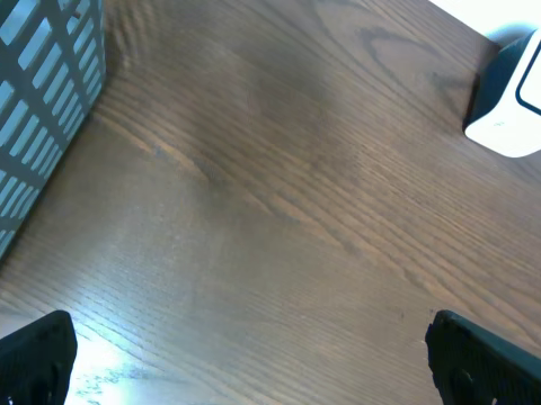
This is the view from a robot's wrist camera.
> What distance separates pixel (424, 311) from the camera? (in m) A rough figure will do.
Depth: 0.42m.
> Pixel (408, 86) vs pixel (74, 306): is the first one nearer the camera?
No
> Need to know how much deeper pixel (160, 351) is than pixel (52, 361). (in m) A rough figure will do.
It's 0.25m deeper.
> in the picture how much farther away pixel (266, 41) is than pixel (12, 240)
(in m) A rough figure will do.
My estimate is 0.10m.
